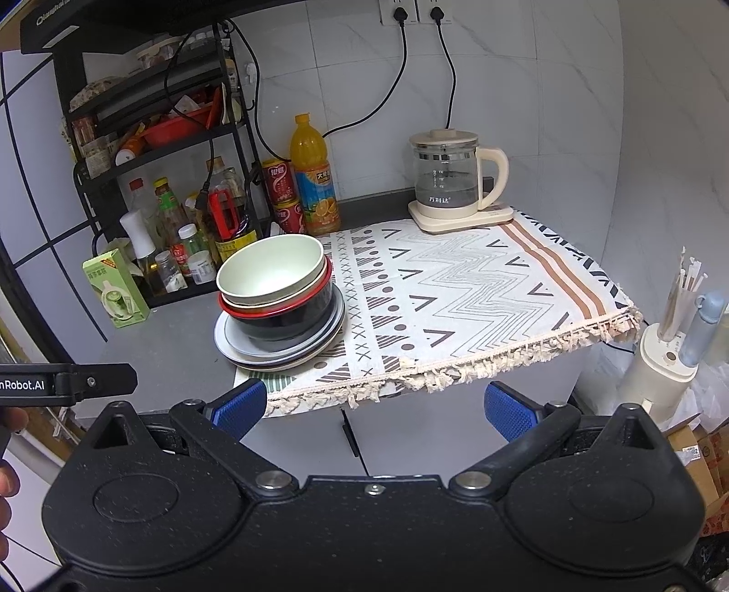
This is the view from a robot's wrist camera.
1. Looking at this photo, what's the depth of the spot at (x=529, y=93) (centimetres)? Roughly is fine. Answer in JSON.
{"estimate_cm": 74}
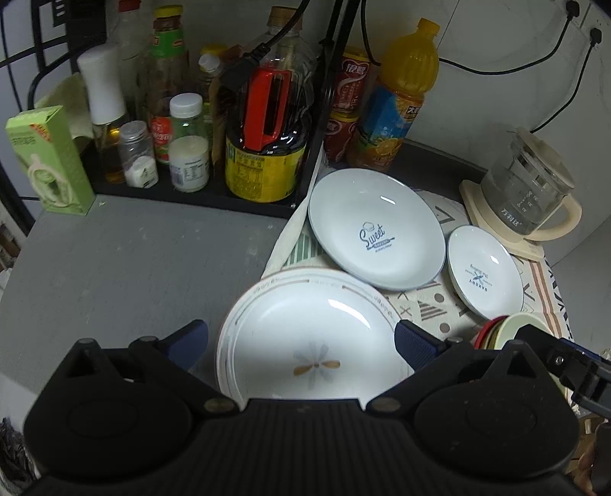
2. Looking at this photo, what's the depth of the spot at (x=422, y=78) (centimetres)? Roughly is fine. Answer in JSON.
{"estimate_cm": 32}
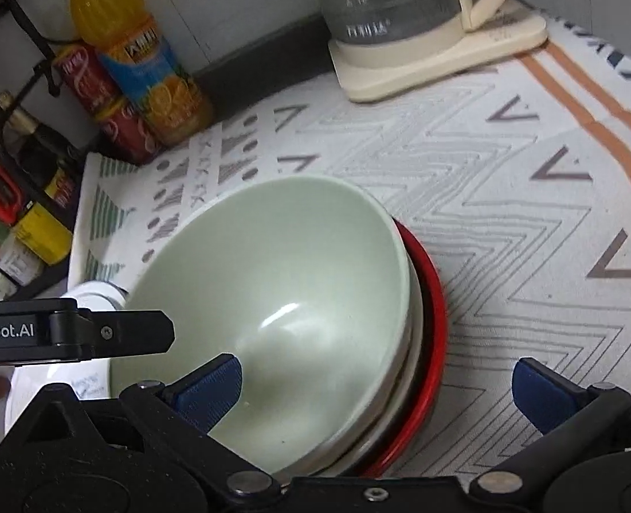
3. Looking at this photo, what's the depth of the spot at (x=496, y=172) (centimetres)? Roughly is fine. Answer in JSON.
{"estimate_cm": 29}
